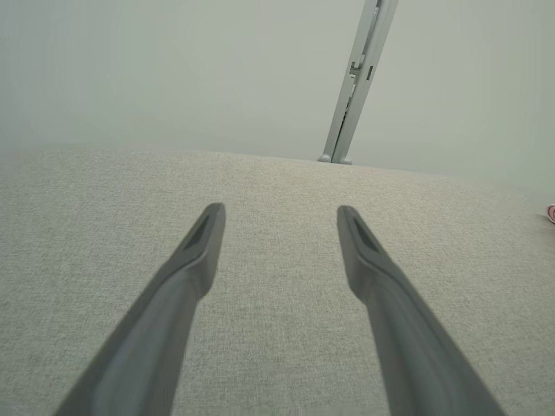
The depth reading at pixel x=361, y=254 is 82 millimetres.
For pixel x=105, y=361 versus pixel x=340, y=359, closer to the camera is pixel x=105, y=361.
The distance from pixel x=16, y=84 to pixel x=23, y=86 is 16 millimetres.
